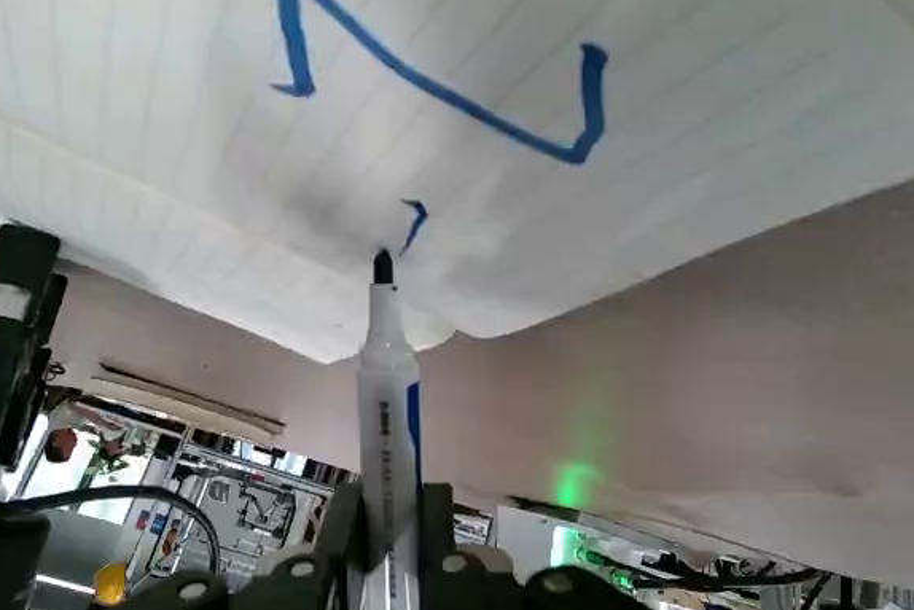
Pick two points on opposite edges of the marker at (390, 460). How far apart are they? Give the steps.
True span ≈ 1.3 cm
Edge pixels: (361, 461), (418, 460)
Apparent span = √((418 − 361)² + (461 − 460)²) = 57 px
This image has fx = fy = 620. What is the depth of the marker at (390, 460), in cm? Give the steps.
Depth = focal length × true span ÷ apparent span = 620 × 1.3 ÷ 57 = 14.1 cm
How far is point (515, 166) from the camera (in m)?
0.107
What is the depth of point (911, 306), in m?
0.122
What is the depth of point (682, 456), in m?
0.308
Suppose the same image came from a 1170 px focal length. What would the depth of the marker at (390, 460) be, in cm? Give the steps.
Depth = focal length × true span ÷ apparent span = 1170 × 1.3 ÷ 57 = 26.7 cm
